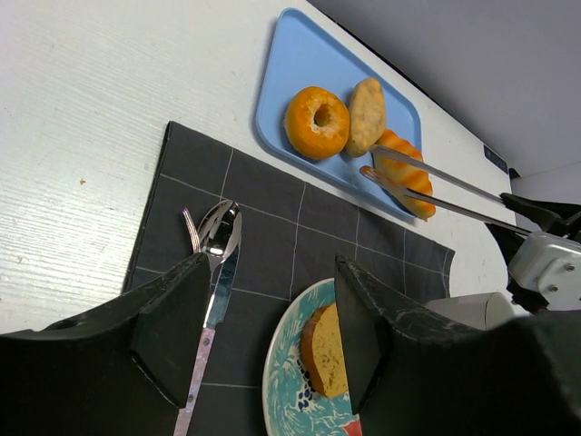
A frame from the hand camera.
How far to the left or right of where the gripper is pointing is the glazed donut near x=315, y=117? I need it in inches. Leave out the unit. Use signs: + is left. -1.7
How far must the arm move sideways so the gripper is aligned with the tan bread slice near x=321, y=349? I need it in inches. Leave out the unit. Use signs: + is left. -1.7
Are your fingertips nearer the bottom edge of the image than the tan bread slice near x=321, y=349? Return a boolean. False
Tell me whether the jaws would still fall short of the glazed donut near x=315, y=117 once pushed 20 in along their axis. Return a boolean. False
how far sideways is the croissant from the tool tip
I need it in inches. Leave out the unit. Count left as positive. -7.0
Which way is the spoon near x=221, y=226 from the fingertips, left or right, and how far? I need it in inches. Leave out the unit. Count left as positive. 2.1
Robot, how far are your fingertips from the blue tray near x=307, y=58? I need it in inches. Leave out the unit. 16.6
